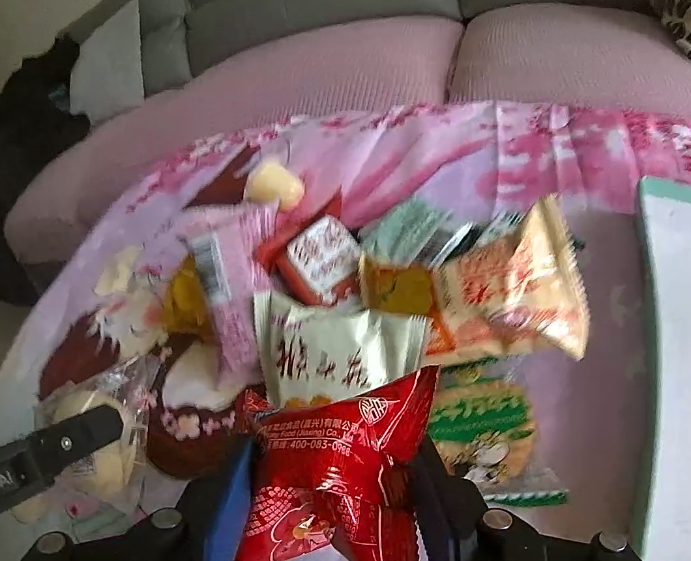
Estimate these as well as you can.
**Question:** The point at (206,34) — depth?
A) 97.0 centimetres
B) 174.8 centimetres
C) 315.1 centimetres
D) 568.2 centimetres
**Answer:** A)

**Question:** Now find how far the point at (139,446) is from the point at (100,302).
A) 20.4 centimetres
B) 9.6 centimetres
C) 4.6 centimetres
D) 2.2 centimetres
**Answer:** A)

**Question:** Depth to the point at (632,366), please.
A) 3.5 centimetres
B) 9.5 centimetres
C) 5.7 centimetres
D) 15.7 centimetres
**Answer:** D)

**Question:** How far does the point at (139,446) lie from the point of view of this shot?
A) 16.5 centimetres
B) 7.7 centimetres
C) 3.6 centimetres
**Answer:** A)

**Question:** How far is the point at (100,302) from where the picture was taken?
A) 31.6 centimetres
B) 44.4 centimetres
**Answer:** A)

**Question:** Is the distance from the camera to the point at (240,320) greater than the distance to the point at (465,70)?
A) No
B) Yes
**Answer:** A)

